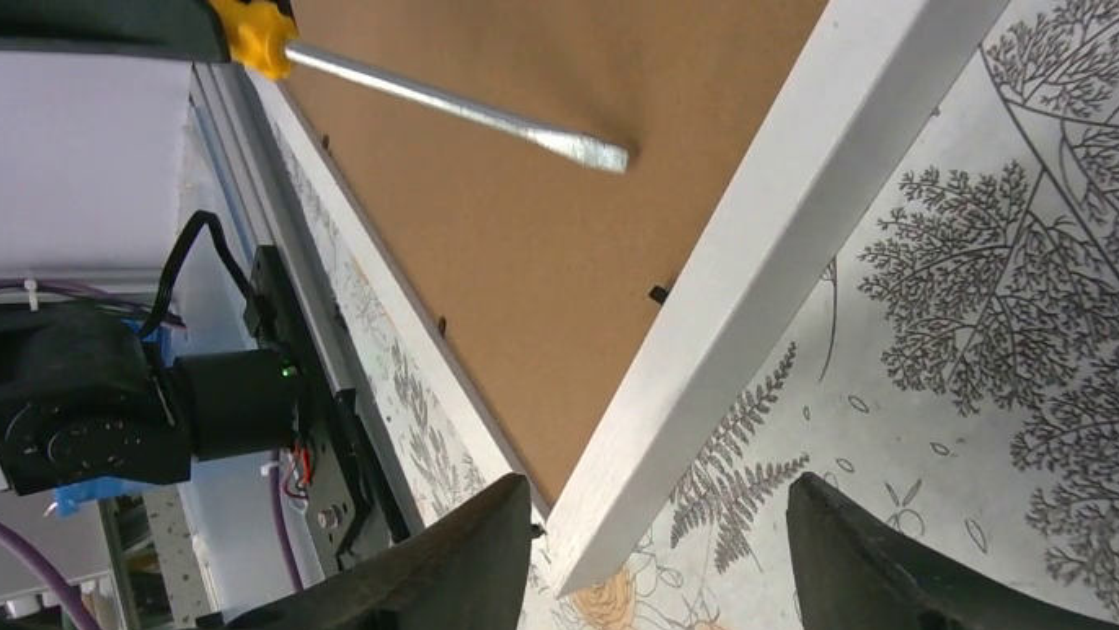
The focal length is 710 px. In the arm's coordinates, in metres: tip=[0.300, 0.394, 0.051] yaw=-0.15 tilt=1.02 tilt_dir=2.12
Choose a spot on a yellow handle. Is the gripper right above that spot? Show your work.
Yellow handle: at (255, 48)
Where the gripper would land: (790, 450)
Error right in the picture ≈ -0.099 m
Error up in the picture ≈ 0.101 m
Picture right, in the arm's axes = (cos(yaw), sin(yaw)) = (cos(-0.15), sin(-0.15)) = (0.989, -0.149)
Picture up, in the arm's axes = (-sin(yaw), cos(yaw)) = (0.149, 0.989)
Move = error right × picture right + error up × picture up = -0.099 × (0.989, -0.149) + 0.101 × (0.149, 0.989) = (-0.083, 0.115) m
New position = tip + move = (0.300, 0.394) + (-0.083, 0.115) = (0.217, 0.509) m
Distance to move = √((-0.083)² + 0.115²) = 0.142 m
Lined up (within 0.02 m)? 0.142 ≥ 0.02, so no
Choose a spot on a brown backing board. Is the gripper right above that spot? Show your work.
Brown backing board: at (532, 240)
Where the gripper would land: (790, 450)
Error right in the picture ≈ -0.080 m
Error up in the picture ≈ 0.056 m
Picture right, in the arm's axes = (cos(yaw), sin(yaw)) = (cos(-0.15), sin(-0.15)) = (0.989, -0.149)
Picture up, in the arm's axes = (-sin(yaw), cos(yaw)) = (0.149, 0.989)
Move = error right × picture right + error up × picture up = -0.080 × (0.989, -0.149) + 0.056 × (0.149, 0.989) = (-0.071, 0.067) m
New position = tip + move = (0.300, 0.394) + (-0.071, 0.067) = (0.229, 0.461) m
Distance to move = √((-0.071)² + 0.067²) = 0.098 m
Lined up (within 0.02 m)? 0.098 ≥ 0.02, so no
